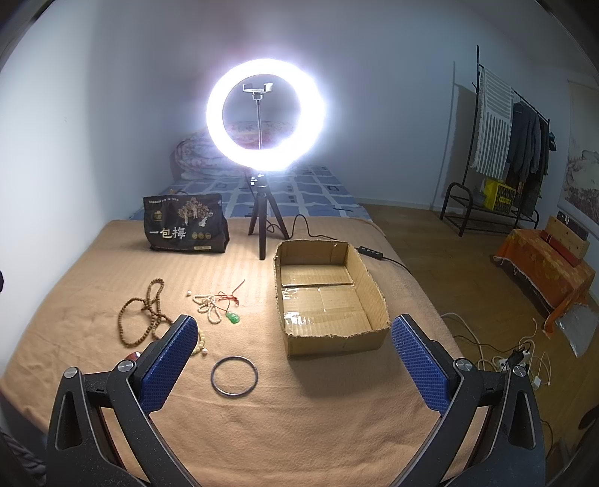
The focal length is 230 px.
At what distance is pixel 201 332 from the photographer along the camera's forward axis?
356 millimetres

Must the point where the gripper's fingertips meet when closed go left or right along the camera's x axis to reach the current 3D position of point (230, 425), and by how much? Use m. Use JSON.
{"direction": "left", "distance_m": 0.086}

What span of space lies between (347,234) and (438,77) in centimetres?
192.3

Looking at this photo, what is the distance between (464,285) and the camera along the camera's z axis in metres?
1.01

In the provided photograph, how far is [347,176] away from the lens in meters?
1.81

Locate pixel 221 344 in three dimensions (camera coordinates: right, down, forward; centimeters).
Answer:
(-12.0, 15.6, 34.4)

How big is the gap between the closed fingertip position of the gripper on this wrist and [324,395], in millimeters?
231

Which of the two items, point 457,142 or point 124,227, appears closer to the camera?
point 124,227

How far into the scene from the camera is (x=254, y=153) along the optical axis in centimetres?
49.5

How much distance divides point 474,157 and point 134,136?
226.5 centimetres

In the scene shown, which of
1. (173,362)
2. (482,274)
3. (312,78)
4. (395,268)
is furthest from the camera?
(312,78)

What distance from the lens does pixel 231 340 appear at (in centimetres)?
35.3

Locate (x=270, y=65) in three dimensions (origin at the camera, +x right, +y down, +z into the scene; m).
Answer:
(-0.052, -0.389, 0.372)

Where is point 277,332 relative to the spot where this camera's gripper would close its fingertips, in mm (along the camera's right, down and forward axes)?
(-30, 105, 245)

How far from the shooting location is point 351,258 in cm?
50.9

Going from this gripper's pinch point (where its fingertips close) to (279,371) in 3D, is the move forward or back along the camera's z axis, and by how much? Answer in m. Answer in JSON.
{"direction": "forward", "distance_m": 0.181}

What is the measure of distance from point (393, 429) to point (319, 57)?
198.8 cm

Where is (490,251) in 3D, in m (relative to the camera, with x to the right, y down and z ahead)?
(1.561, 0.014, 1.346)

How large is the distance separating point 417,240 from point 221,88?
1.46m

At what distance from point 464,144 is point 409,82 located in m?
0.83

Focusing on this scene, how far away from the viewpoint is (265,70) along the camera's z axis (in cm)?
38.2

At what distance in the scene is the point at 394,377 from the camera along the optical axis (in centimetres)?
29.9

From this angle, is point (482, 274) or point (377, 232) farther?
point (482, 274)

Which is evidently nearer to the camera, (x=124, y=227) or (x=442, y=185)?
(x=124, y=227)

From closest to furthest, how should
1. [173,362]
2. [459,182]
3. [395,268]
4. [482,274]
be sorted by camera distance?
[173,362] → [395,268] → [482,274] → [459,182]

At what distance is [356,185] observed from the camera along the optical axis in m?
1.86

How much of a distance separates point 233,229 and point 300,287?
12.98 inches
